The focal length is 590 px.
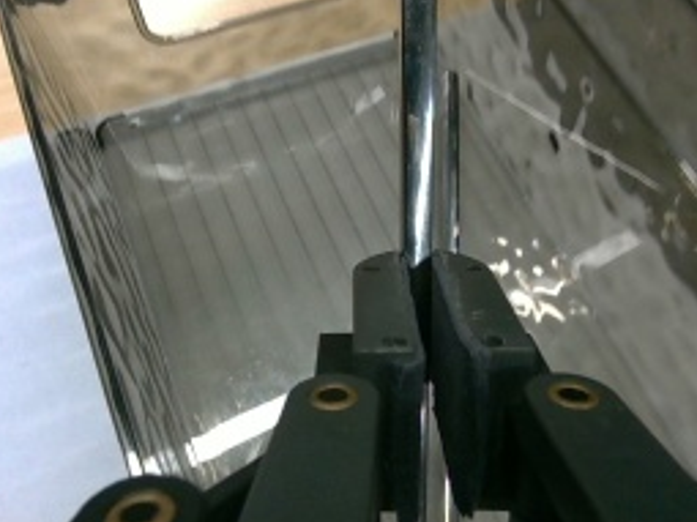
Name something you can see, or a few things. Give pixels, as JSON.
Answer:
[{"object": "thin metal stick", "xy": [419, 97]}]

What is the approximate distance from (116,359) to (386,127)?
153 mm

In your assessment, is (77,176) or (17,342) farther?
(17,342)

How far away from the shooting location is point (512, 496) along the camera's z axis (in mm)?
75

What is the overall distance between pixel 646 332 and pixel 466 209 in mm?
78

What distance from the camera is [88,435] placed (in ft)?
0.63

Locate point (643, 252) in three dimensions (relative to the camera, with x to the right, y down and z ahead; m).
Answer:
(0.091, -0.003, 0.178)

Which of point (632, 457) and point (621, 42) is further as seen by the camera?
point (621, 42)

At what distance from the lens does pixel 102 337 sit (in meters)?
0.13

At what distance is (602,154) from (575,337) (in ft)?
0.22

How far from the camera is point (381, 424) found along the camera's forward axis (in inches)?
2.61

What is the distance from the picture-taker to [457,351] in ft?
0.26

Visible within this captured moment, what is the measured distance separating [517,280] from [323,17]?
0.13 m

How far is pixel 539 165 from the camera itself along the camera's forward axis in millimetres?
216

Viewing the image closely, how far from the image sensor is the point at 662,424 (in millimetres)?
198

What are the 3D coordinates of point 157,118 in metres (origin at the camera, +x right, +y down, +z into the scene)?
(-0.077, -0.058, 0.242)

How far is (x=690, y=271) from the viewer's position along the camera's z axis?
0.16 meters

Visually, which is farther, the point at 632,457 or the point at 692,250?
the point at 692,250
